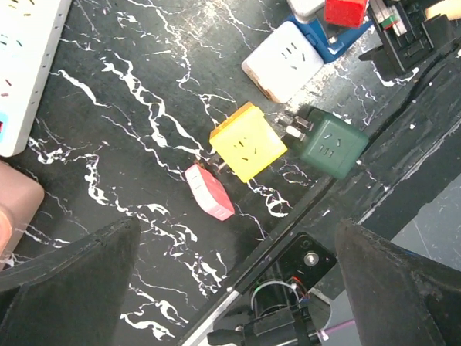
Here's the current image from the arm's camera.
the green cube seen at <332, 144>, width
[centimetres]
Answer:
Roughly 6.0 centimetres.
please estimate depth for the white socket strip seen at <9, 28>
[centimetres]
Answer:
It's roughly 32.2 centimetres from the lens.
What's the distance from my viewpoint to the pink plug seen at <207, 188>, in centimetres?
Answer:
34.8 centimetres from the camera.
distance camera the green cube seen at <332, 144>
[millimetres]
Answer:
Somewhere near 350 millimetres.
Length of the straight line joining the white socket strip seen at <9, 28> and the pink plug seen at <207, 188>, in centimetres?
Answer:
Somewhere around 24.9 centimetres.
